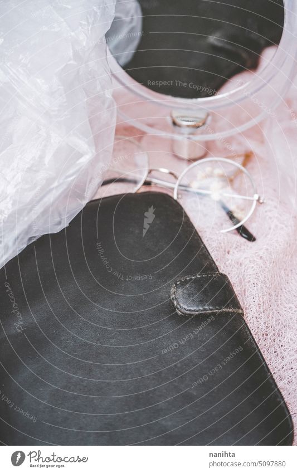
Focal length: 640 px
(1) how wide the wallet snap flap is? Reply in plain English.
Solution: Width-wise, the wallet snap flap comes in at 1.9 cm.
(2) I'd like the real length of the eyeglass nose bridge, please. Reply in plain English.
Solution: The longest visible dimension of the eyeglass nose bridge is 1.9 cm.
